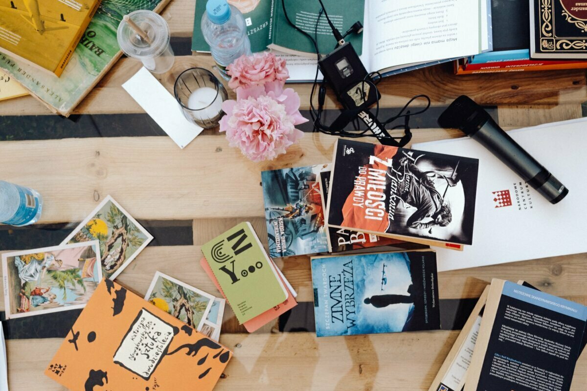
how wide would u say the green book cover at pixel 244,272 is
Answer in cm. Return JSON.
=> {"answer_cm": 9.2}
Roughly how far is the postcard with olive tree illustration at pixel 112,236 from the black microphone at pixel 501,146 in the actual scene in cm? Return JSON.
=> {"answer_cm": 65.8}
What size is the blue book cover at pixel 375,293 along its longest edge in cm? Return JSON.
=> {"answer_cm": 20.1}
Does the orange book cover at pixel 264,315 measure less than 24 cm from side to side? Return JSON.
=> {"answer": true}
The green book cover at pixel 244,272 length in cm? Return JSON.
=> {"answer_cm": 14.5}
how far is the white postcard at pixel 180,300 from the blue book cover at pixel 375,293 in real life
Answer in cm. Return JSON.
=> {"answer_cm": 32.2}
